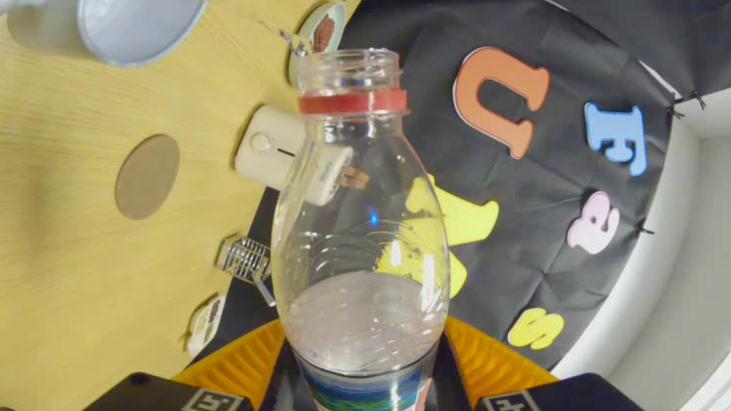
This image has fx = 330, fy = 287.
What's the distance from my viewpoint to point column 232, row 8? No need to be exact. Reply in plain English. Point column 232, row 8 has a depth from the camera of 13 inches.
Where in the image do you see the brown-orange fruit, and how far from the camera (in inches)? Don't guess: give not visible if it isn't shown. not visible
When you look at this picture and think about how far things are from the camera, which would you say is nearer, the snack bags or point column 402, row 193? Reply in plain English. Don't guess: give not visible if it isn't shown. not visible
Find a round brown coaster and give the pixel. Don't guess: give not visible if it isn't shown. column 147, row 177
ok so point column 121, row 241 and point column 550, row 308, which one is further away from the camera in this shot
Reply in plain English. Of point column 121, row 241 and point column 550, row 308, the more distant from the viewpoint is point column 550, row 308.
